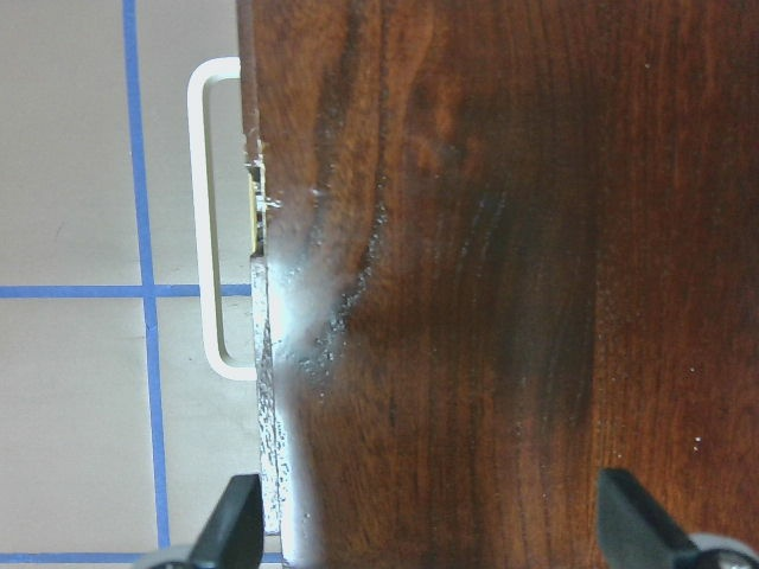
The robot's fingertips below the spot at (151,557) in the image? no
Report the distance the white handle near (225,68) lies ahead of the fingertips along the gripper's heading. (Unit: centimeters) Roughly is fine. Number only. 13
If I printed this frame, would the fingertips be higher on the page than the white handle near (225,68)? no
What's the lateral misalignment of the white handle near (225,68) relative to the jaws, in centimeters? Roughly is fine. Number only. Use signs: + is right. -9
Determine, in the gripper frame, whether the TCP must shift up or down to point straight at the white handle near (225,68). up
